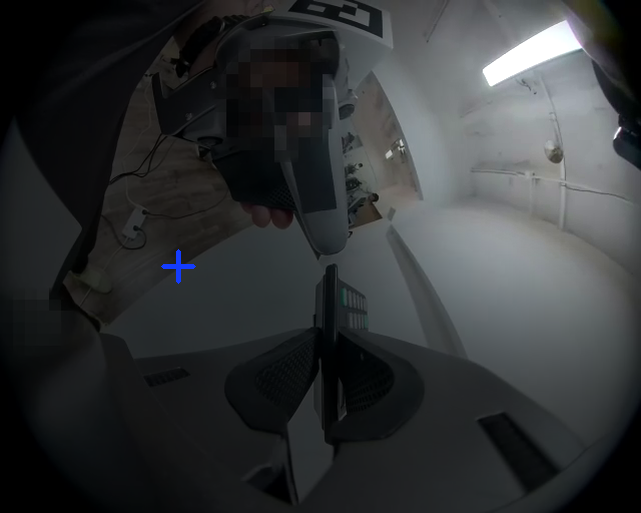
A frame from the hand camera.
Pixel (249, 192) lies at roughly 11.4 centimeters from the camera.
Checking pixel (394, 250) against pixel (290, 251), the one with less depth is pixel (290, 251).
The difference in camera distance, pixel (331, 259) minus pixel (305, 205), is 200.6 centimeters.
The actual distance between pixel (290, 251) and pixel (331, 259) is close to 137.6 centimeters.
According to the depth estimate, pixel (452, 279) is 77.0 centimeters from the camera.
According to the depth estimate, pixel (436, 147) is 142.7 centimeters from the camera.
